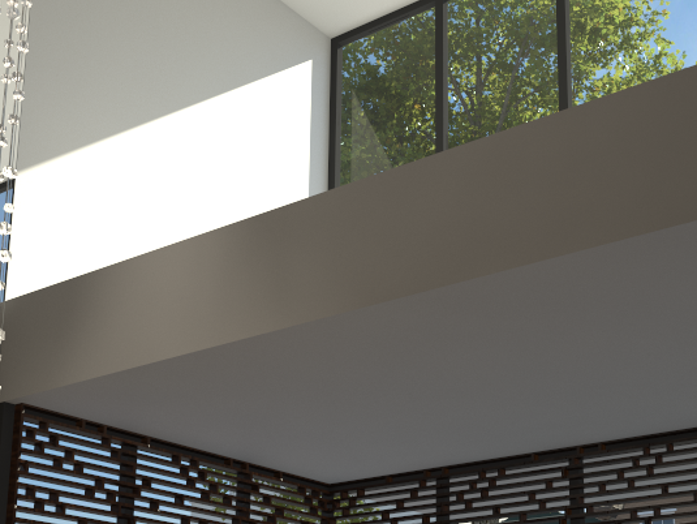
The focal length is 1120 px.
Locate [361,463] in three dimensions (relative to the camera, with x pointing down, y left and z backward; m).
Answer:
(1.13, -0.07, -6.29)

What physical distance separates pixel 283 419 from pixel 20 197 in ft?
5.43

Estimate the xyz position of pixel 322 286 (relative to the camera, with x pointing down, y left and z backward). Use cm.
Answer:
(9, 9, -419)

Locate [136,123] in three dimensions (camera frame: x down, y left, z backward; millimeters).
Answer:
(-722, 1141, -6466)

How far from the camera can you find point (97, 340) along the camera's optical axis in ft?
16.2

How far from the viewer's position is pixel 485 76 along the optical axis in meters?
7.18

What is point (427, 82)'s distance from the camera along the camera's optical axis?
7.47 m

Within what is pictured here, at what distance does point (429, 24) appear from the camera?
7630mm

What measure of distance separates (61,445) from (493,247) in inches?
107

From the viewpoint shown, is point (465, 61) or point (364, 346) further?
point (465, 61)

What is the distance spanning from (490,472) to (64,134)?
112 inches

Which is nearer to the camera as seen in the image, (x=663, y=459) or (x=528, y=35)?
(x=663, y=459)

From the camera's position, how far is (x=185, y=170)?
21.9 ft

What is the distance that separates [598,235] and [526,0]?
395 cm

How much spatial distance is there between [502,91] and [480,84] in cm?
19

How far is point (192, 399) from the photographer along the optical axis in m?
5.16

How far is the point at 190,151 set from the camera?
675 cm

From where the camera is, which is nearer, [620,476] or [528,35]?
[620,476]

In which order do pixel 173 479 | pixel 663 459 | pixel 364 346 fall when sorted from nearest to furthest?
pixel 364 346
pixel 663 459
pixel 173 479

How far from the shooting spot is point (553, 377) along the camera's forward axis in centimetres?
473

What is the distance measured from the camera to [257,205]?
710 centimetres

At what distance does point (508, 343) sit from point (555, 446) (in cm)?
170

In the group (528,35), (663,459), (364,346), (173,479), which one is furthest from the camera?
(528,35)
